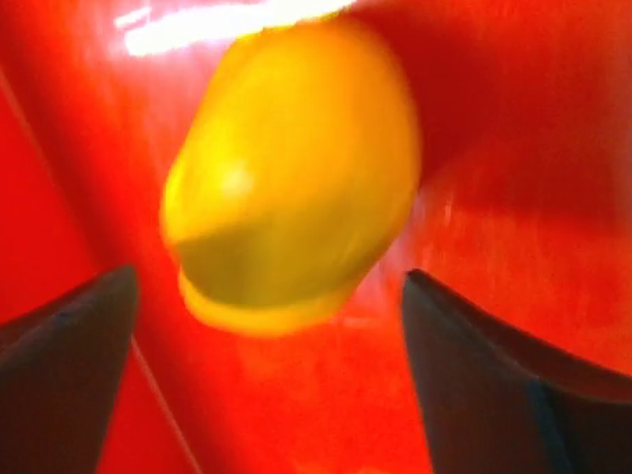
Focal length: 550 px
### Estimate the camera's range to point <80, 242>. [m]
0.225 metres.

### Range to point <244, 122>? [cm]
12.7 centimetres.

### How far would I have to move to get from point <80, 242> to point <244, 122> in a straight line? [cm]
13.2 centimetres.

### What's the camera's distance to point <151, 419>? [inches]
9.8 inches.

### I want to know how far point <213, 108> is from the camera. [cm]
13.4 centimetres.

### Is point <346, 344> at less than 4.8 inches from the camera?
No.

